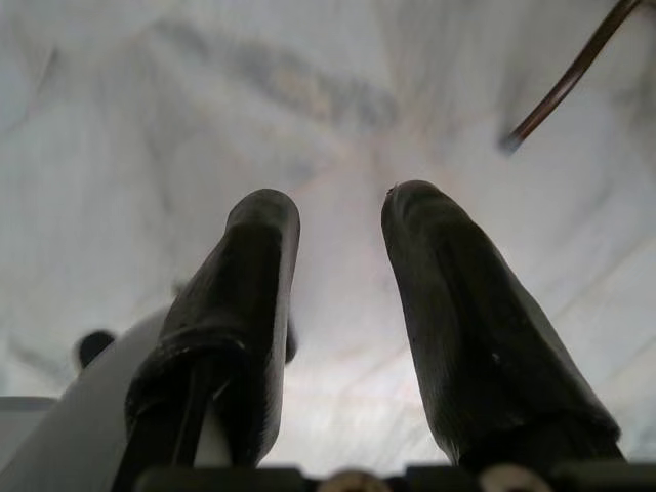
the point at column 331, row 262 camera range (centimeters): 62.1
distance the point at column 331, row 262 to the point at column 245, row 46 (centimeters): 34.0
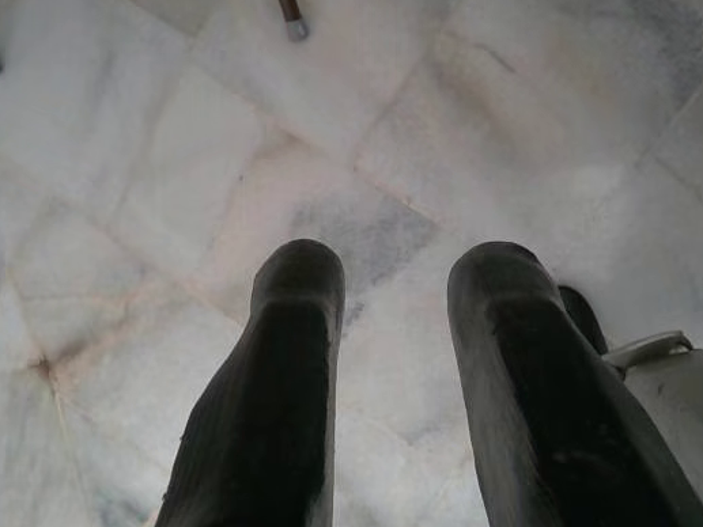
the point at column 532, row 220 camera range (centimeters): 62.1
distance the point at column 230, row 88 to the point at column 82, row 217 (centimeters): 26.8
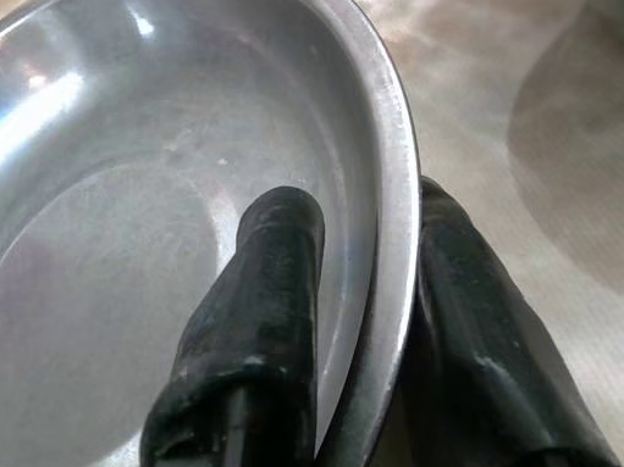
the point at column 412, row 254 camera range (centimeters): 6.4
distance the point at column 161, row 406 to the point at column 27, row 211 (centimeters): 13.3
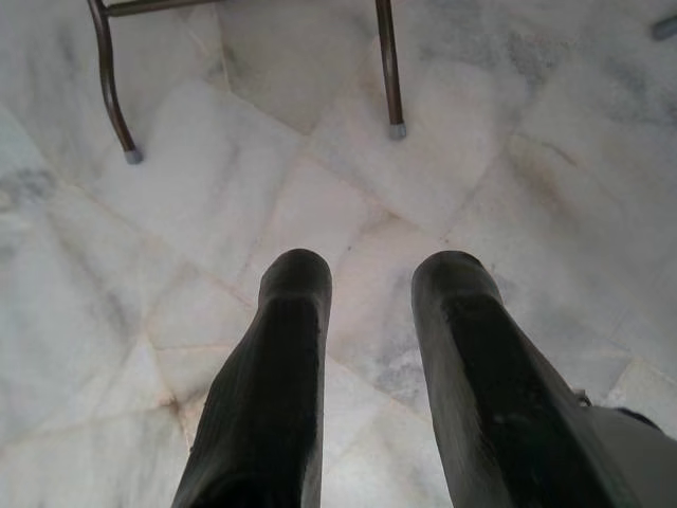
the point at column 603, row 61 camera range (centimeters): 62.0
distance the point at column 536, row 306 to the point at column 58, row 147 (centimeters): 86.1
